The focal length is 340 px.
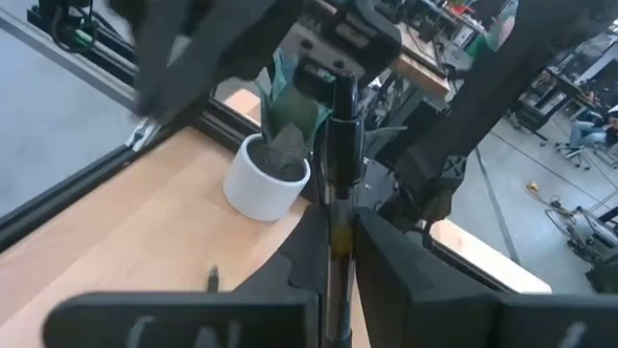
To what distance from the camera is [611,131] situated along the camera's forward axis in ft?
14.912

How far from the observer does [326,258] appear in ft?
0.235

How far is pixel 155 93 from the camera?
0.321 ft

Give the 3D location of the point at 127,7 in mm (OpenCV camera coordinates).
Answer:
(-75, -69, 136)

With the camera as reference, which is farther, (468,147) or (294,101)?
(468,147)

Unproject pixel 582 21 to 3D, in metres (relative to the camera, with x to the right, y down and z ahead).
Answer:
(0.243, -0.135, 0.303)

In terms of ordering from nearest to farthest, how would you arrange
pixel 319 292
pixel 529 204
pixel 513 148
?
pixel 319 292
pixel 529 204
pixel 513 148

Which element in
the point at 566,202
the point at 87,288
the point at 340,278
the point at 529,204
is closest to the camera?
the point at 340,278

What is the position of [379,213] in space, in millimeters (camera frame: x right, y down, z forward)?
(110, 61, 534)

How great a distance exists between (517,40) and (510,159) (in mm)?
4576

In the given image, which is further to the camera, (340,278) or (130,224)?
(130,224)

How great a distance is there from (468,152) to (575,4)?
0.181m

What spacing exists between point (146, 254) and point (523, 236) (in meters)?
3.287

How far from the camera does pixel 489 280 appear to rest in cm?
59.9

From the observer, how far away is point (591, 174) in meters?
5.005

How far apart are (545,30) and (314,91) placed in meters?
0.279

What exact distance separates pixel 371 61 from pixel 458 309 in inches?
5.94

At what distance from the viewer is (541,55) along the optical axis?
13.29 inches

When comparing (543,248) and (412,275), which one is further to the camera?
(543,248)

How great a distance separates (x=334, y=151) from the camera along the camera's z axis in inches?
3.56

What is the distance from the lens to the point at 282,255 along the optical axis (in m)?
0.071

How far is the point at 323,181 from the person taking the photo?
97 millimetres

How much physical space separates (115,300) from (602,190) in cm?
609.8
